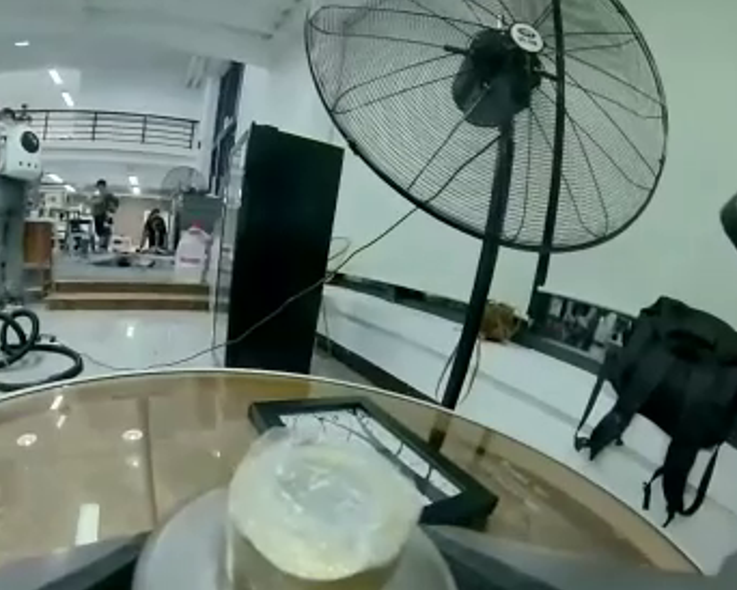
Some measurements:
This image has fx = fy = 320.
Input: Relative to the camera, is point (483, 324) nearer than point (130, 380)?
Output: no
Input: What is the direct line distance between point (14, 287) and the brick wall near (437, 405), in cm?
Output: no brick wall in this image
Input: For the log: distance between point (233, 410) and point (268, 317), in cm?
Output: 107 cm
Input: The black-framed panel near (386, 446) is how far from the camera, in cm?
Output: 23 cm
